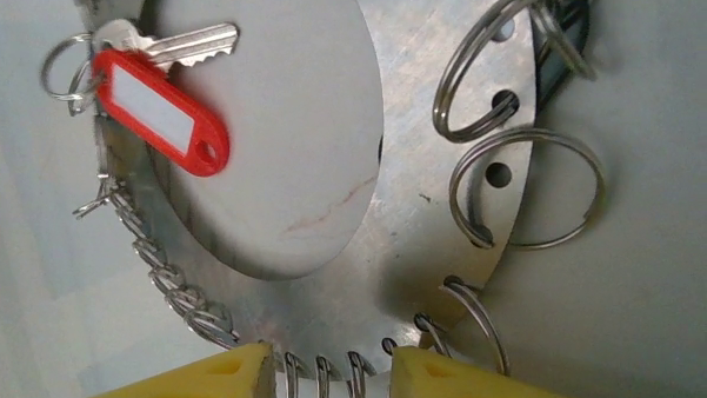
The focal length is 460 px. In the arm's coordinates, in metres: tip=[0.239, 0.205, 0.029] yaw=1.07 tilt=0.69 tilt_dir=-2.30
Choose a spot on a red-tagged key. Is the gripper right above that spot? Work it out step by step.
Red-tagged key: pixel (180, 127)
Going straight down, the gripper lands at: (372, 336)
Gap right in the image ≈ -0.064 m
Gap up in the image ≈ 0.040 m
Image right, in the arm's axes = (cos(yaw), sin(yaw)) = (cos(1.07), sin(1.07)) = (0.480, 0.877)
Image up, in the arm's axes = (-sin(yaw), cos(yaw)) = (-0.877, 0.480)
Move = gap right * image right + gap up * image up = -0.064 * (0.480, 0.877) + 0.040 * (-0.877, 0.480) = (-0.066, -0.037) m
New position = tip + move = (0.239, 0.205) + (-0.066, -0.037) = (0.173, 0.168) m
Length of the move = sqrt((-0.066)^2 + (-0.037)^2) = 0.076 m
Lined up (within 0.02 m)? 0.076 >= 0.02, so no
